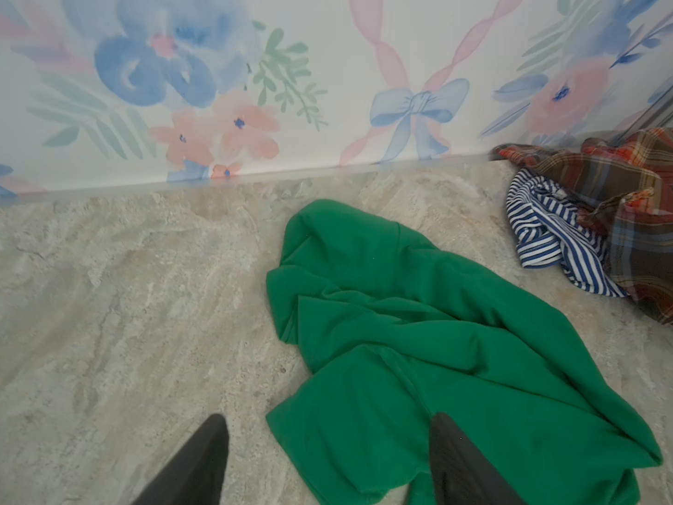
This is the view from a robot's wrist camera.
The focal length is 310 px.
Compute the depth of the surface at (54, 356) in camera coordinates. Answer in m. 0.258
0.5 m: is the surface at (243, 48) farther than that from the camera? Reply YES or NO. NO
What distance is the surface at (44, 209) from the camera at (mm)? 324
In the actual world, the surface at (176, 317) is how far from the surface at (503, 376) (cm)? 30.3
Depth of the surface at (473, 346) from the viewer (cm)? 28.4
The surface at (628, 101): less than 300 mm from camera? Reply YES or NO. NO
